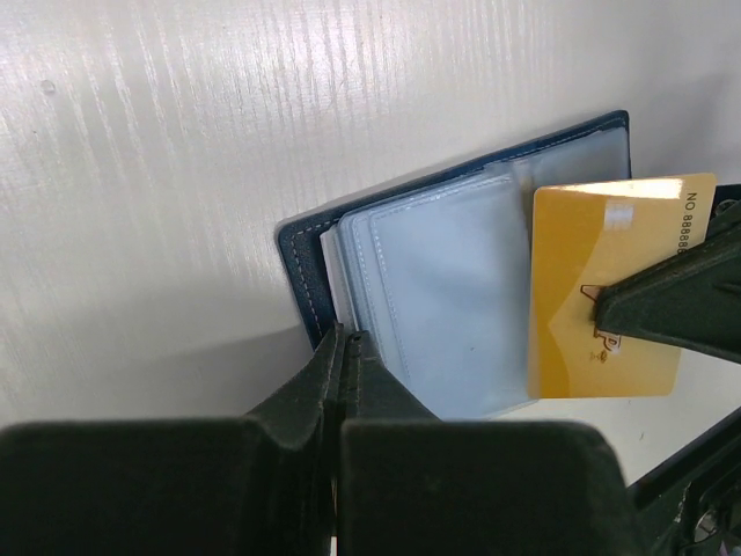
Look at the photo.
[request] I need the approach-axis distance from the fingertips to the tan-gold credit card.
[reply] Around 0.028 m
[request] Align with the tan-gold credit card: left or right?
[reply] Right
